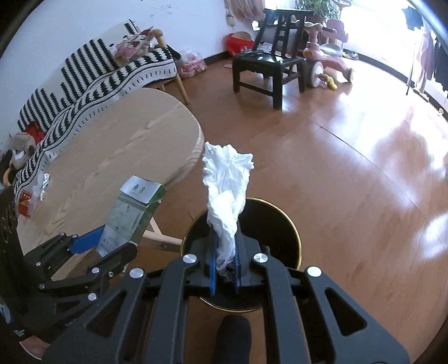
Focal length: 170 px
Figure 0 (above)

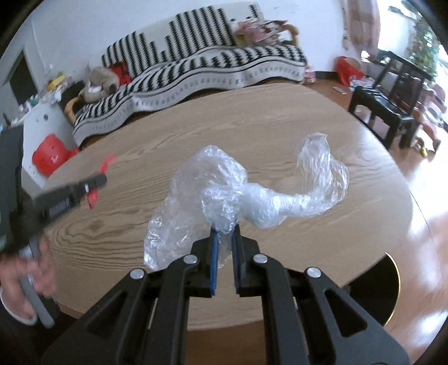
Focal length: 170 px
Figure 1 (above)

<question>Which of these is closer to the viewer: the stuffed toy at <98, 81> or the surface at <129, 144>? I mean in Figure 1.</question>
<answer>surface at <129, 144></answer>
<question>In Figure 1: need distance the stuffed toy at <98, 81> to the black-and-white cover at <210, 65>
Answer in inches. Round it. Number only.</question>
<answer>38</answer>
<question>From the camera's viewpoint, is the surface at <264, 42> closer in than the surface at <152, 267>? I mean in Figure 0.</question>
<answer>no</answer>
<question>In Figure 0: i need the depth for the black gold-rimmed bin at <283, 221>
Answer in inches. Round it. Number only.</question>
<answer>13</answer>
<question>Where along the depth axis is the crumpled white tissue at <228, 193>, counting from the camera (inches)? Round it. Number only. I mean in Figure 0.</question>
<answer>5</answer>
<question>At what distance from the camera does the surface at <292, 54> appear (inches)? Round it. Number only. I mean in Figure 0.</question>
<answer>31</answer>
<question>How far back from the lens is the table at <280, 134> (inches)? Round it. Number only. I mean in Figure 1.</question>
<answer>11</answer>
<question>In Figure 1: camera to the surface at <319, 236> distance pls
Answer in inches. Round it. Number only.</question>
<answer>7</answer>
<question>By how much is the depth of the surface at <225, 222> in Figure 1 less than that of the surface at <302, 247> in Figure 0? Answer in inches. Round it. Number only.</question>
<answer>16</answer>
